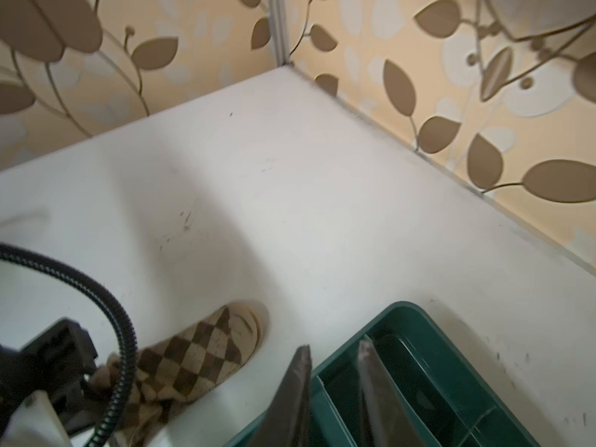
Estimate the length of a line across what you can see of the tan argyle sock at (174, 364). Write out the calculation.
True span ≈ 8.3 cm
Edges: (157, 343), (201, 396)
Apparent span = √((201 − 157)² + (396 − 343)²) = 69 px
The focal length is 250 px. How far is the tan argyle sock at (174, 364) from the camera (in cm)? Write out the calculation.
Distance from the camera = focal length × true span / apparent span = 250 × 8.3 / 69 = 30.1 cm
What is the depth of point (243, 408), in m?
0.285
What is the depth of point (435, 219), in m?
0.443
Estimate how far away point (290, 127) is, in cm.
57.9
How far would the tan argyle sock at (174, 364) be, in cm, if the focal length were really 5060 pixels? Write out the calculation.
Distance from the camera = focal length × true span / apparent span = 5060 × 8.3 / 69 = 608.7 cm
